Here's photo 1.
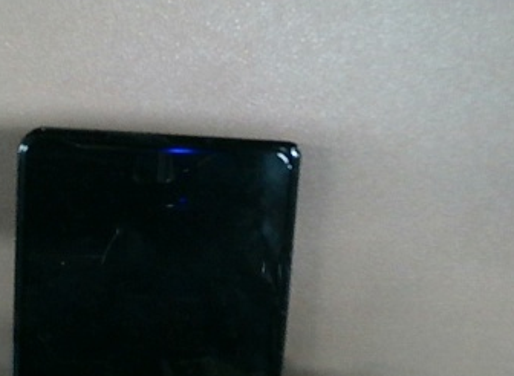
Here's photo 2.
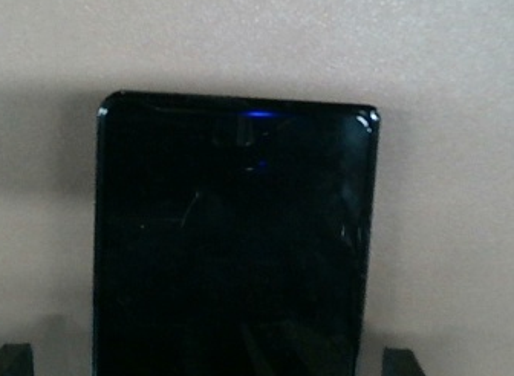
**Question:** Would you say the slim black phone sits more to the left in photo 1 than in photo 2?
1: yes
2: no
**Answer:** 1

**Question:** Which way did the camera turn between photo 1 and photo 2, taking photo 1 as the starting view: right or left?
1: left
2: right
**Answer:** 1

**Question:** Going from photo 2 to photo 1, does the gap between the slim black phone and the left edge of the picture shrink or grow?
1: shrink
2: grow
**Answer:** 1

